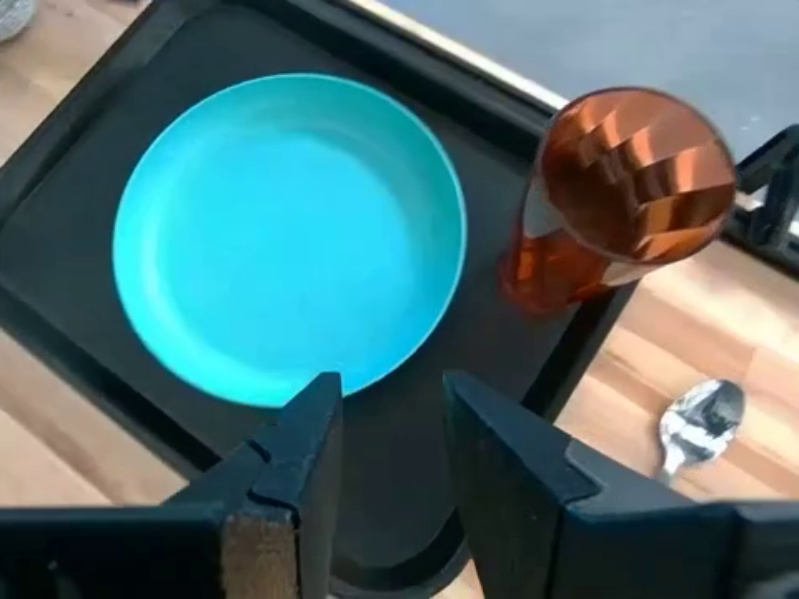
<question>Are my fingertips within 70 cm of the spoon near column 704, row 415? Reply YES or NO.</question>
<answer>YES.</answer>
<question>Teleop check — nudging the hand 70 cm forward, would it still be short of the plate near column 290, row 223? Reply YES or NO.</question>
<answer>NO.</answer>
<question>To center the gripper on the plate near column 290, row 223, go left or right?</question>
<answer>Left.</answer>
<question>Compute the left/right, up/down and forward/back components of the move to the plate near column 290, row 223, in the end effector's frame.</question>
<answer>5.5 cm to the left, 3.5 cm down, 31.5 cm forward.</answer>
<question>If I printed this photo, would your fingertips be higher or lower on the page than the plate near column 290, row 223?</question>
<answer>Lower.</answer>
